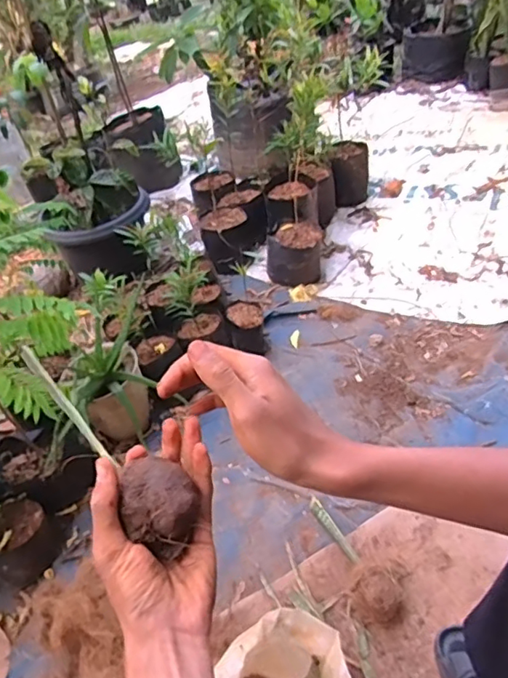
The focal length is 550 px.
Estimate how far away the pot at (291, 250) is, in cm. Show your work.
Opposite edges: (294, 222), (294, 287)
Actual size ~ 19.2 cm
Size in pixels = 287 - 222 = 65 px
Distance from the camera = focal length * actual size / size in pixels = 550 * 19.2 / 65 = 162.5 cm
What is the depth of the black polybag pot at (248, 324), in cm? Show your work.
Opposite edges: (247, 301), (247, 352)
Actual size ~ 13.0 cm
Size in pixels = 352 - 301 = 51 px
Distance from the camera = focal length * actual size / size in pixels = 550 * 13.0 / 51 = 140.2 cm
